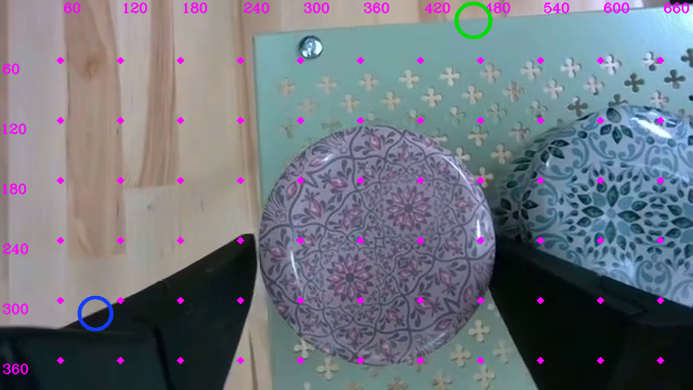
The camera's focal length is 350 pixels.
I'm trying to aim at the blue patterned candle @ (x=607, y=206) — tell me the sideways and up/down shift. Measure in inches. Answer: 2.2 to the right, 0.8 up
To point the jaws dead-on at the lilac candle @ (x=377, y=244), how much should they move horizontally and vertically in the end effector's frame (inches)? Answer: 0.1 to the left, 0.6 up
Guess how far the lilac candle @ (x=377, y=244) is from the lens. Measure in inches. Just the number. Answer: 3.3
